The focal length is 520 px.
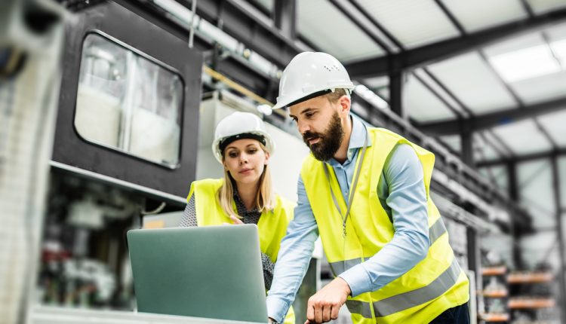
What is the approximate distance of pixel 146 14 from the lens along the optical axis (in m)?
3.13

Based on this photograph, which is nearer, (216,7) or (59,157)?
(59,157)

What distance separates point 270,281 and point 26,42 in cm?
166

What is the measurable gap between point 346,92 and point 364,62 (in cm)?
508

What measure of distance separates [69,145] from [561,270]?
11895 mm

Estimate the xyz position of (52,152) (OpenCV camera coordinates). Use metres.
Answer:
(-0.82, -0.03, 1.86)

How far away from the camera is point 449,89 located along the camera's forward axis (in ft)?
26.2

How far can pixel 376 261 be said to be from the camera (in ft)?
4.66

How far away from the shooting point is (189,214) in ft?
6.44

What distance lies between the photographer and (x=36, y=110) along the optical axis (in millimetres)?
368

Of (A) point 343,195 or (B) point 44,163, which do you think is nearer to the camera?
(B) point 44,163

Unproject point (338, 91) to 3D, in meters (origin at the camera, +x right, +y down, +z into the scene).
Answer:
(0.19, -0.24, 1.75)

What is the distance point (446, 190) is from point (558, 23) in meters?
2.76

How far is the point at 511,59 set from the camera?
23.5ft

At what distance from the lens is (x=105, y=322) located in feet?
1.93

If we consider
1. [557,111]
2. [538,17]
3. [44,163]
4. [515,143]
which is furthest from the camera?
[515,143]

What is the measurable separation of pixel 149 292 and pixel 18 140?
3.46ft

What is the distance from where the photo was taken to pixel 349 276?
140cm

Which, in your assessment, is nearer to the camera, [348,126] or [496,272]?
[348,126]

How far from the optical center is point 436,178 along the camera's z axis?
7176mm

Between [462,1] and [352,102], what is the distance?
5.56 feet

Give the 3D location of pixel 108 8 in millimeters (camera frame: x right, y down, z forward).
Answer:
(-711, -625, 2131)

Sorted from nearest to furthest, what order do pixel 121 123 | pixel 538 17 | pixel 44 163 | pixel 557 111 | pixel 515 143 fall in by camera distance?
pixel 44 163, pixel 121 123, pixel 538 17, pixel 557 111, pixel 515 143
